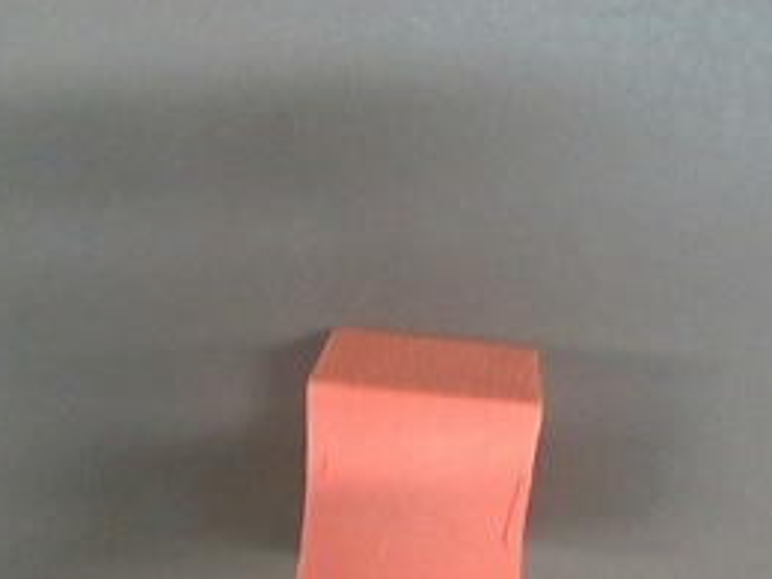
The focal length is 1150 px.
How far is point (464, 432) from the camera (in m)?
0.29
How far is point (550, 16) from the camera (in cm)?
30.5
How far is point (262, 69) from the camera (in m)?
0.31
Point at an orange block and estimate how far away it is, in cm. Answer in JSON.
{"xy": [420, 423], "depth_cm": 29.1}
